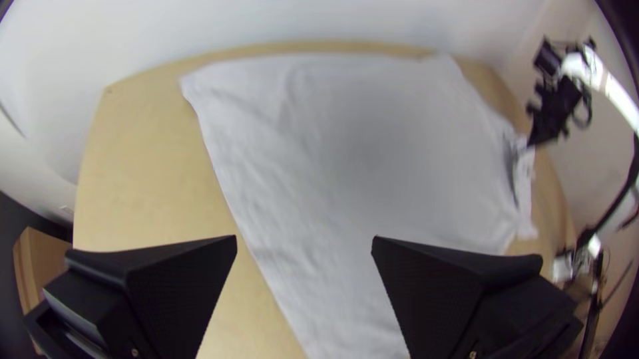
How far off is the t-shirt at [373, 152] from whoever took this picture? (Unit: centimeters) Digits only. 31.9
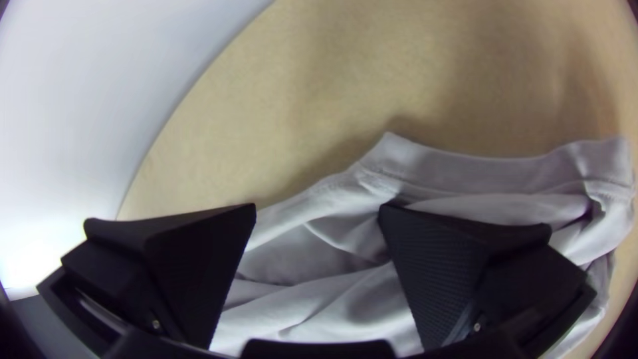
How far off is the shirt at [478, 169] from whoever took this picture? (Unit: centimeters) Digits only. 9.2
